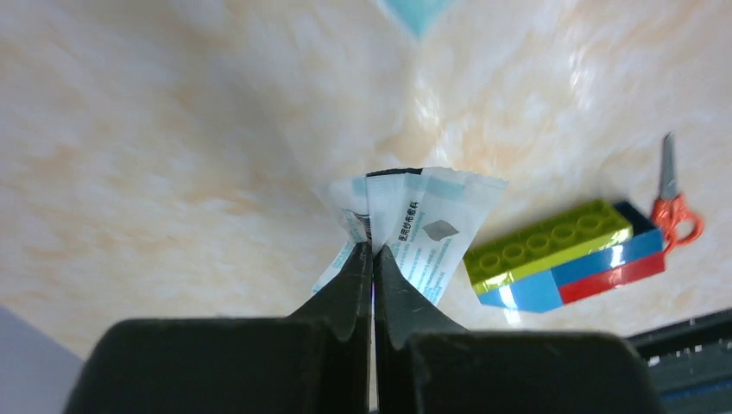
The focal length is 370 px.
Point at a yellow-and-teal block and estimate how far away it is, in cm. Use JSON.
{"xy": [590, 228], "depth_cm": 22.4}
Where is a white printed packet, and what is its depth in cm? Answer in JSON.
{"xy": [415, 210], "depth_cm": 12.9}
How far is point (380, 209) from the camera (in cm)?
12.6
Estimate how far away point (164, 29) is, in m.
0.179
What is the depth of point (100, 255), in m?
0.253
